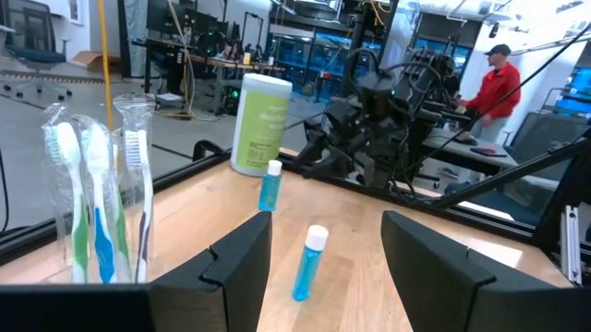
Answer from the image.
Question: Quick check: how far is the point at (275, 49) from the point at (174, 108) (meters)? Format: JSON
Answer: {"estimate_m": 2.34}

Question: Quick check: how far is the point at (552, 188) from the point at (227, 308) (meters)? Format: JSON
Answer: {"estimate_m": 1.86}

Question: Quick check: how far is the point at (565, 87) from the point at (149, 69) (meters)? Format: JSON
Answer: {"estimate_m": 6.20}

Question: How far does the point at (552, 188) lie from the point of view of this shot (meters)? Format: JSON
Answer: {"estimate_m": 1.44}

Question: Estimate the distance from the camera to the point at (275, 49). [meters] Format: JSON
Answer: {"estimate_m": 5.66}

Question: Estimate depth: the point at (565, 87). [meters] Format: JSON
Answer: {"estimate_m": 4.48}

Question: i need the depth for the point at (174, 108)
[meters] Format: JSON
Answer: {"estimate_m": 4.37}

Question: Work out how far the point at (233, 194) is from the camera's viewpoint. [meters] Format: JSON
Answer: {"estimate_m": 0.57}

